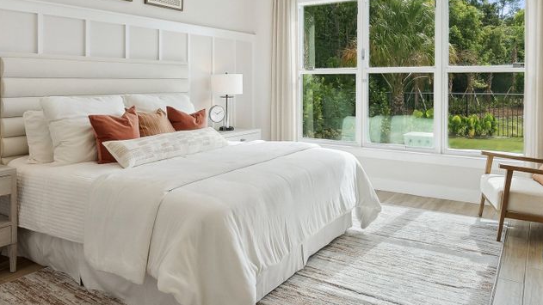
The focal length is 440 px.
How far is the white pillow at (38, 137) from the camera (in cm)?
301.6
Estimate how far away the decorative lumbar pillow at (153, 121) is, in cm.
335.2
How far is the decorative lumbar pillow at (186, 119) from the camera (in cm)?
369.7
